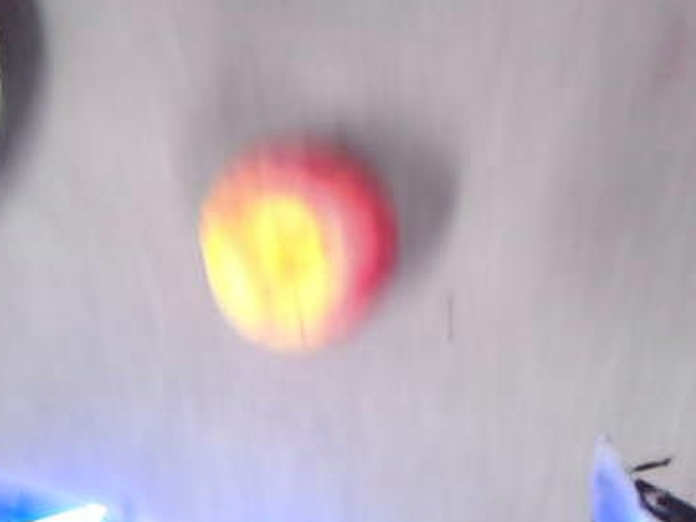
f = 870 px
(1) What's the camera's distance to the point at (338, 222)?
(A) 111.5in
(B) 52.5in
(C) 11.7in
(D) 24.7in
Solution: C
(2) What is the distance between the camera and the point at (629, 278)?
(A) 1.3in
(B) 6.2in
(C) 2.9in
(D) 13.5in
Solution: D
(3) If you measured straight from the point at (236, 301) to the point at (660, 430) with a ruler, what would you get?
(A) 6.7in
(B) 9.6in
(C) 19.8in
(D) 13.8in
Solution: A
(4) Distance from the point at (675, 297) to the point at (629, 278)?
Solution: 0.7in.
(5) Compute the depth of the point at (116, 284) in camera coordinates.
(A) 14.7in
(B) 27.7in
Solution: A
(6) In this picture, how far from the camera is the point at (675, 297)?
(A) 9.1in
(B) 13.4in
(C) 19.8in
(D) 29.2in
Solution: B
(7) Which one's nearer, the point at (236, 301) or the point at (401, 66)?
(A) the point at (236, 301)
(B) the point at (401, 66)
Solution: A
